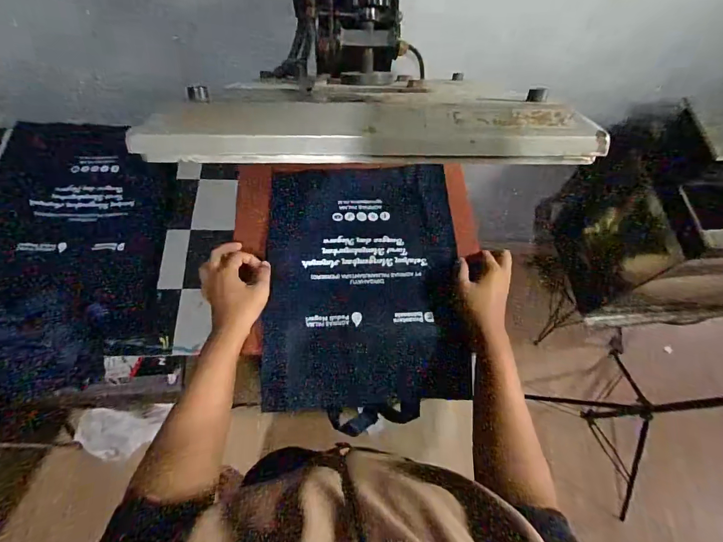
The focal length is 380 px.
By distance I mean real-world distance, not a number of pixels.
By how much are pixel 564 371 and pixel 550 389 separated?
0.386 ft

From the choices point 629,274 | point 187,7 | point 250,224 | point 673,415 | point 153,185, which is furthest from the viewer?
point 673,415

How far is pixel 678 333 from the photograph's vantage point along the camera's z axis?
4.226 ft

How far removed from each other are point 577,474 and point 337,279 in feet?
4.874

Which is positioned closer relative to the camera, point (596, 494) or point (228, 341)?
point (228, 341)

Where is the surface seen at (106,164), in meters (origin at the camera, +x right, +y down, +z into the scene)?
(-0.520, -0.216, 0.776)

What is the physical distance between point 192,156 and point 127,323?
2.260 ft

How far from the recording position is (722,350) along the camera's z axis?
1095 mm

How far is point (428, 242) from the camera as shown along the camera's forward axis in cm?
61.8

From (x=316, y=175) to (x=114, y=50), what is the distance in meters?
0.422

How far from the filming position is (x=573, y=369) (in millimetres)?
1712

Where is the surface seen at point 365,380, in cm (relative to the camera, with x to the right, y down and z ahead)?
(0.6, 15.6, 53.6)

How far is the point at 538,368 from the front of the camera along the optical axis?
1839 millimetres

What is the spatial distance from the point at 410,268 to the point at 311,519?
386mm

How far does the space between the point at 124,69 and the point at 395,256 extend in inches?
23.68

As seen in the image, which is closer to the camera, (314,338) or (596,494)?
(314,338)

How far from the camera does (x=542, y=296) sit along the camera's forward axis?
5.556 feet

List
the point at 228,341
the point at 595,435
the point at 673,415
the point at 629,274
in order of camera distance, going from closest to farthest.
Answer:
the point at 228,341
the point at 629,274
the point at 673,415
the point at 595,435

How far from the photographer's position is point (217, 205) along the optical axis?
769 mm

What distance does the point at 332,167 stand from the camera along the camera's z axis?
654 millimetres

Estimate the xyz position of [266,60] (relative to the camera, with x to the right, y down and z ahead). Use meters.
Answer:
(-0.197, -0.433, 0.791)

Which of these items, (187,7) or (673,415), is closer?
(187,7)

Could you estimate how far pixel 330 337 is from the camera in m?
0.542
